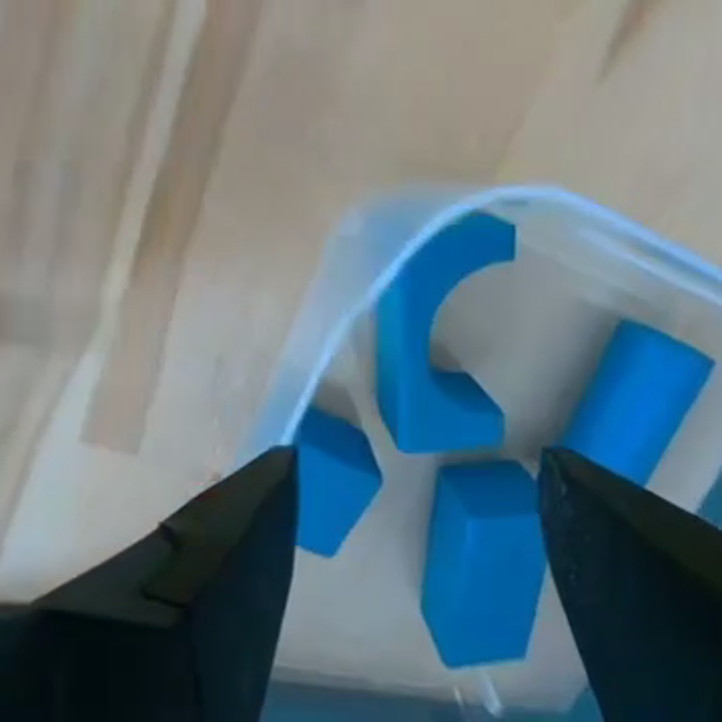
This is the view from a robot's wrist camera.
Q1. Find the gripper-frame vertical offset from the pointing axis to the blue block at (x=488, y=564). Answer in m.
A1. 0.069m down

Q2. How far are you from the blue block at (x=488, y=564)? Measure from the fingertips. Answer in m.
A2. 0.101m

